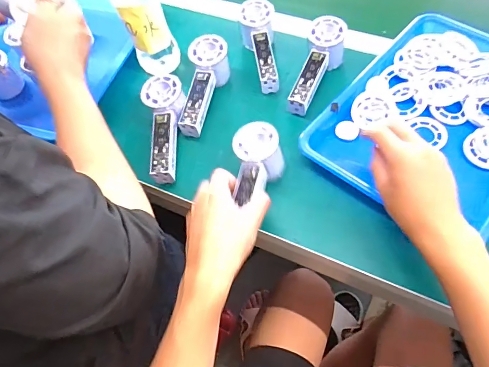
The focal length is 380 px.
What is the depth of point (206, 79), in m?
0.54
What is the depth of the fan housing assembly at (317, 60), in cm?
56.0
